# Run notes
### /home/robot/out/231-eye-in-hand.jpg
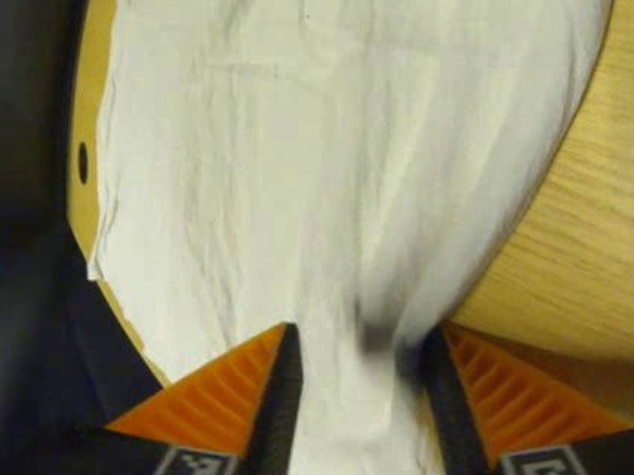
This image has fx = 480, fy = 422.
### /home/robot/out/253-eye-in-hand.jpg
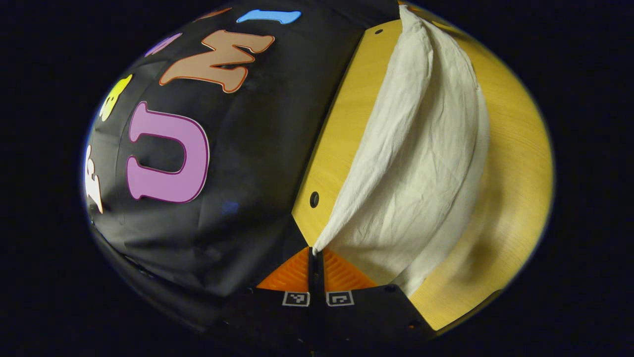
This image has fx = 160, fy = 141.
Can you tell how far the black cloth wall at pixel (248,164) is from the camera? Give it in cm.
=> 47.4 centimeters
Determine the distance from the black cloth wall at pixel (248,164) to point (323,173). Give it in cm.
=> 24.2 centimeters
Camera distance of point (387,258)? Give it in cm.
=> 14.9 centimeters
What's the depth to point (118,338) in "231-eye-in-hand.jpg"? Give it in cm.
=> 76.3 centimeters
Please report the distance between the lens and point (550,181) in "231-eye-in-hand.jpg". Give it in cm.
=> 11.3 centimeters
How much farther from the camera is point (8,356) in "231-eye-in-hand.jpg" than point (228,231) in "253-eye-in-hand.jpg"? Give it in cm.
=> 12.2 centimeters
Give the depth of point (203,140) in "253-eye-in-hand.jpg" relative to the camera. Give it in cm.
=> 36.1 centimeters
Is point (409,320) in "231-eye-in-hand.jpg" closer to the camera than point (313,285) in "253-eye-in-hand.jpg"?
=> No
